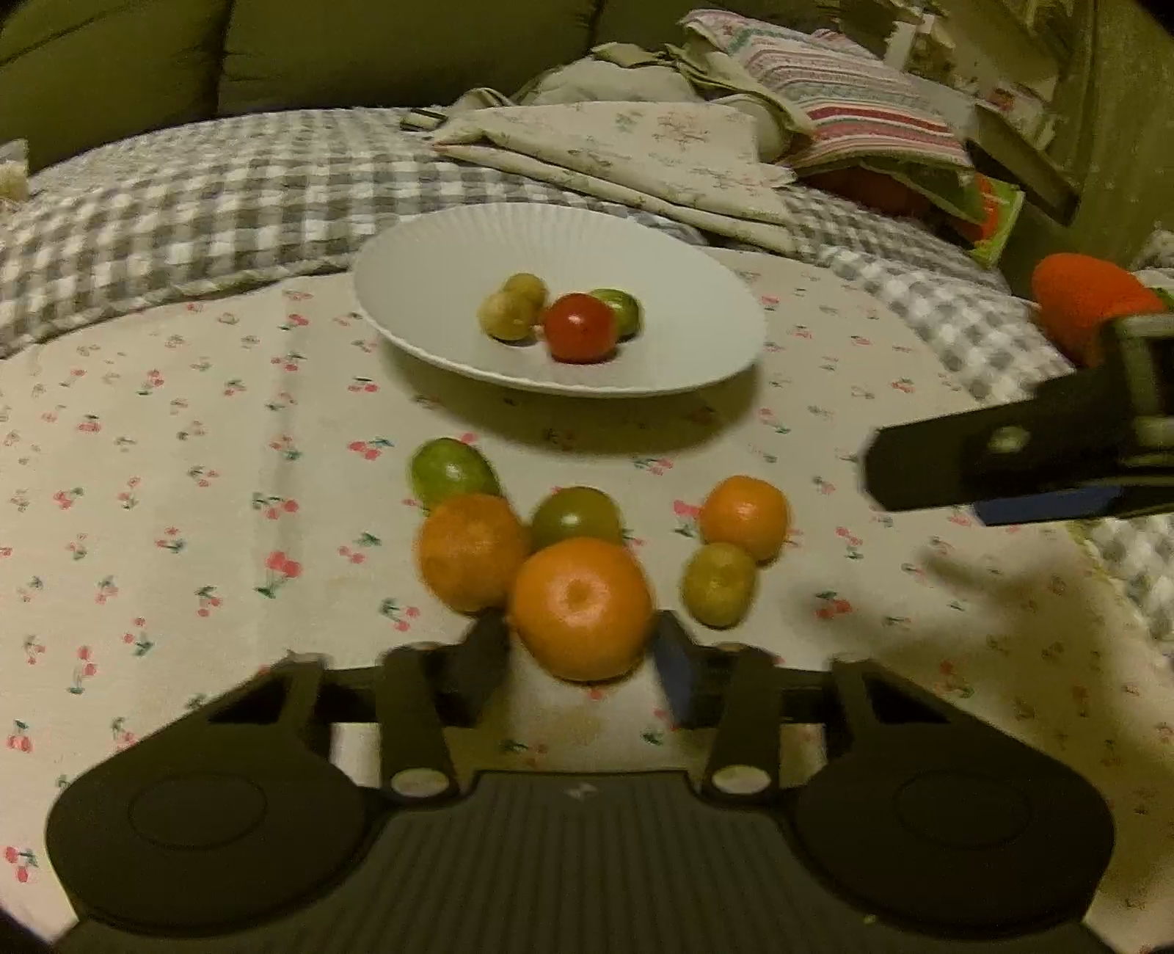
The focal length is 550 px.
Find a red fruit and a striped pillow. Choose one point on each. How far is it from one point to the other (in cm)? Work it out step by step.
Red fruit: at (577, 326), depth ≈ 24.8 cm
Striped pillow: at (866, 111), depth ≈ 45.9 cm
Gap in the image plane ≈ 50.3 cm
Depth gap = 45.9 - 24.8 = 21.1 cm
Total distance = √(gap in the image plane² + depth gap²) = √(50.3² + 21.1²) = 54.5 cm
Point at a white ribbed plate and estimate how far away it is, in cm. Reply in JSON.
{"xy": [425, 273], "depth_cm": 27.5}
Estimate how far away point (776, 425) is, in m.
0.270
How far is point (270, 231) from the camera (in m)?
0.276
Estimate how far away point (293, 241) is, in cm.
28.2
